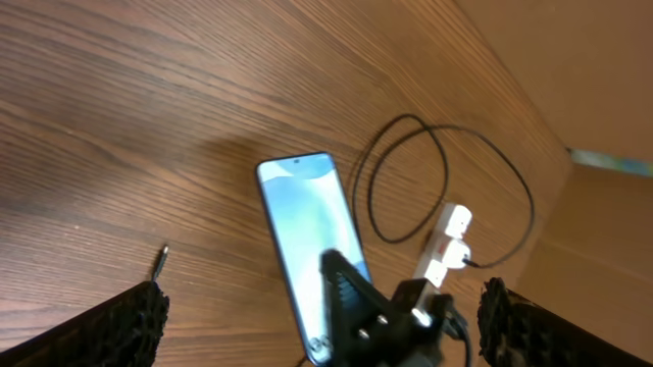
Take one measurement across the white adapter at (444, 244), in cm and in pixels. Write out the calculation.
Actual size ~ 7.0 cm
Opposite edges: (430, 238), (469, 255)
Size in pixels = sqrt((469 - 430)**2 + (255 - 238)**2) = 43 px
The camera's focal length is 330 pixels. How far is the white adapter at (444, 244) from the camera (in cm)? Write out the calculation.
Distance from the camera = focal length * actual size / size in pixels = 330 * 7.0 / 43 = 53.7 cm
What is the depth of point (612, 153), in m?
0.71
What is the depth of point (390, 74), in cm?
45.4
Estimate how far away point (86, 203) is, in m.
0.30
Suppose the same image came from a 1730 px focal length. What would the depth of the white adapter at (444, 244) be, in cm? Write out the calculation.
Distance from the camera = focal length * actual size / size in pixels = 1730 * 7.0 / 43 = 281.6 cm
